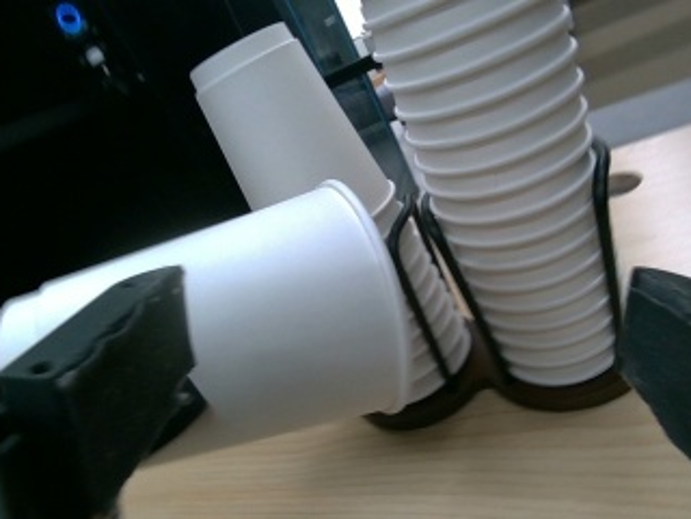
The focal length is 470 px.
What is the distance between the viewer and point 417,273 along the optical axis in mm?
284

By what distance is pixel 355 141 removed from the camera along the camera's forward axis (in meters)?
0.27

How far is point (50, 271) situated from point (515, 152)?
1.23 meters

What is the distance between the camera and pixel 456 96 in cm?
19.6

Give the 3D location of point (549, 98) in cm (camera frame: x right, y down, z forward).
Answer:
(8.6, -6.8, 19.4)

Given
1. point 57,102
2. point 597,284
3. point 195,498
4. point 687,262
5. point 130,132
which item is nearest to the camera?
point 597,284

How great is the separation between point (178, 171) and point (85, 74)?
35.6cm

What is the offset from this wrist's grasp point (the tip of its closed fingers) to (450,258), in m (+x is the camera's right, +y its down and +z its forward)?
(0.044, -0.007, 0.141)

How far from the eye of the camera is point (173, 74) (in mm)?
1398

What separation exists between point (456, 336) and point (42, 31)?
56.54 inches

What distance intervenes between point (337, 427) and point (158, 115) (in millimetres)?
1311

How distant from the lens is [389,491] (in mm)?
275

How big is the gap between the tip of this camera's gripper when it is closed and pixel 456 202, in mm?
131

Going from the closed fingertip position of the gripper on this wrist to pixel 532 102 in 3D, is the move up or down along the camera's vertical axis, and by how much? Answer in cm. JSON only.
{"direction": "up", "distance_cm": 7.2}

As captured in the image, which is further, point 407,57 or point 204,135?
point 204,135

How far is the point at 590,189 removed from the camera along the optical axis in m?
0.22

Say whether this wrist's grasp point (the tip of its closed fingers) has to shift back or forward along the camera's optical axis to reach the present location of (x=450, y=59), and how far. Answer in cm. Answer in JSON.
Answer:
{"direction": "forward", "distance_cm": 7.7}

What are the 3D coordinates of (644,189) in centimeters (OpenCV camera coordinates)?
(26.9, -6.3, 40.9)

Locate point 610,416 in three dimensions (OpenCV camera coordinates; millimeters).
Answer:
(144, 85, 248)

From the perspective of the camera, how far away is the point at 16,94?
3.882 feet

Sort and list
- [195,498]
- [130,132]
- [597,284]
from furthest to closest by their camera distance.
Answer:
1. [130,132]
2. [195,498]
3. [597,284]

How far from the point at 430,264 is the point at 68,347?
0.25 meters

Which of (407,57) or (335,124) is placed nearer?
(407,57)

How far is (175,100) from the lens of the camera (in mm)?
1403

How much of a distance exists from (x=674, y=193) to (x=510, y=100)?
28.7 cm

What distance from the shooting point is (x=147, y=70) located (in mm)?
1358

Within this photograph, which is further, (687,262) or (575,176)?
(687,262)
